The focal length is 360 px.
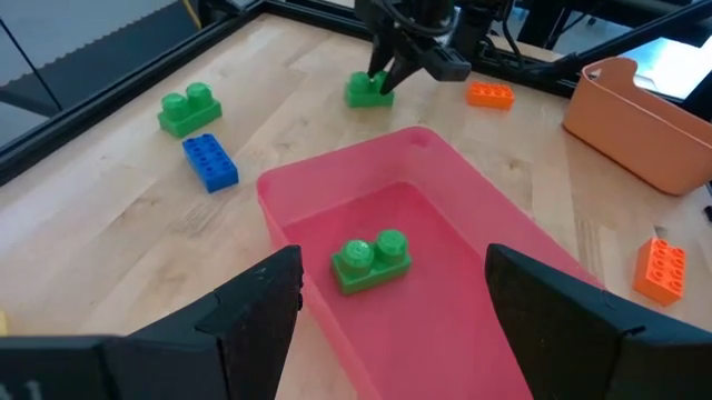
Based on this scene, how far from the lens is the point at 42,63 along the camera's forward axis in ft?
6.423

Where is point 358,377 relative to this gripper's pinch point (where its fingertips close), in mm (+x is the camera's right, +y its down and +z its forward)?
(-10, 90, 115)

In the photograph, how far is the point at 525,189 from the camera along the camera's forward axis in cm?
41.9

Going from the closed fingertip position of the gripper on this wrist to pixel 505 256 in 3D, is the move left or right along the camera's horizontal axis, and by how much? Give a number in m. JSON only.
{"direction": "right", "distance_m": 0.029}

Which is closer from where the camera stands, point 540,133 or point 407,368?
point 407,368

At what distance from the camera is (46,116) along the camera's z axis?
1.660 metres

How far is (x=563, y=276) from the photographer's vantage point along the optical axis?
8.2 cm

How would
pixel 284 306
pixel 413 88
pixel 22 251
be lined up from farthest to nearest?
pixel 413 88 > pixel 22 251 > pixel 284 306

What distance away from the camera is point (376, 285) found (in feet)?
1.003

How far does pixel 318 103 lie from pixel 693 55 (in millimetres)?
851

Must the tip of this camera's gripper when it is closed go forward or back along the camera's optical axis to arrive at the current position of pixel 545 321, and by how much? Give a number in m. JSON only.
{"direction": "back", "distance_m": 0.033}

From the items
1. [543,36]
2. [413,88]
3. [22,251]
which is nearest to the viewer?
[22,251]

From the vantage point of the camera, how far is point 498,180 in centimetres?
42.4

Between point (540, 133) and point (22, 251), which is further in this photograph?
point (540, 133)

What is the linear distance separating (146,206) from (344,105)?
0.892ft

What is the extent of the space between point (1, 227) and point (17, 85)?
2.153m

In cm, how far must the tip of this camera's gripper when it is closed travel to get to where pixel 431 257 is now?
23.6

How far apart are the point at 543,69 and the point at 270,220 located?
0.530 metres

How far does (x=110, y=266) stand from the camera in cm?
28.8

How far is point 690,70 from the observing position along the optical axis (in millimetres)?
700

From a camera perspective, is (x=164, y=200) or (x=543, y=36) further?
(x=543, y=36)

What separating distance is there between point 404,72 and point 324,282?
0.907 ft

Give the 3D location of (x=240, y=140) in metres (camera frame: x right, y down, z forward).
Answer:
(-0.135, -0.072, 0.411)

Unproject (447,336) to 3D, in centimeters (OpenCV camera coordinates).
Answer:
(7.1, 10.6, 28.6)

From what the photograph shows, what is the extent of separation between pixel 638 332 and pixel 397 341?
23.7 cm

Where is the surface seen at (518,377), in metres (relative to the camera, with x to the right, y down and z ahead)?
(0.121, 0.132, 0.271)

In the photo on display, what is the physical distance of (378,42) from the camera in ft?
1.449
